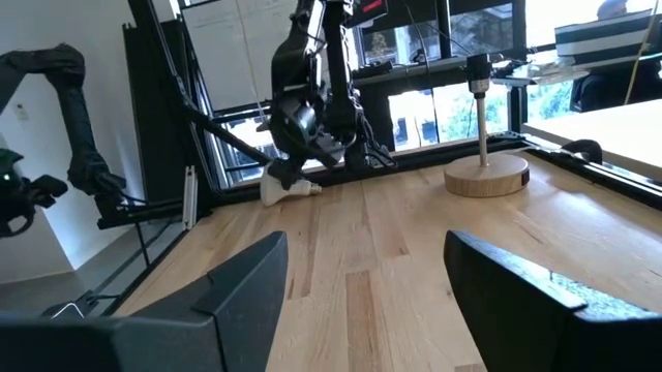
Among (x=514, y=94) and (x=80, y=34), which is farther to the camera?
(x=80, y=34)

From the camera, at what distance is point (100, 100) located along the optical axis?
287.8 cm

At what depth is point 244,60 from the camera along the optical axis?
279.6 centimetres

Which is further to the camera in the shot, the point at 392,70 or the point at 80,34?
the point at 80,34

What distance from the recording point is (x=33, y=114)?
233.6cm

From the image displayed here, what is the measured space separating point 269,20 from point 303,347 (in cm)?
282.2

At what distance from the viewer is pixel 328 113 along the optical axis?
0.702m

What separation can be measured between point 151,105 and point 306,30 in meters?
2.749

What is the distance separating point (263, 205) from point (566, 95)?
294.5 cm

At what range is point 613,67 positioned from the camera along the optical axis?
74.69 inches

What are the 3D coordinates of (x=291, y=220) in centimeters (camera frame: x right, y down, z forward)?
(-8.5, 6.2, 61.8)

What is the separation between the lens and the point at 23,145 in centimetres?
224.8

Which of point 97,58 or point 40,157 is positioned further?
point 97,58

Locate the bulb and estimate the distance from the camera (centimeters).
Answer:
(271, 190), 69.9 centimeters

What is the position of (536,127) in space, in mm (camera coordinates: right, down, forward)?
(575, -172, 964)

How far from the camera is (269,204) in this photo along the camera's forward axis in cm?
71.6

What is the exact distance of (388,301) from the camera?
1.175 ft

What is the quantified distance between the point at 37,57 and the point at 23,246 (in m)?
2.456
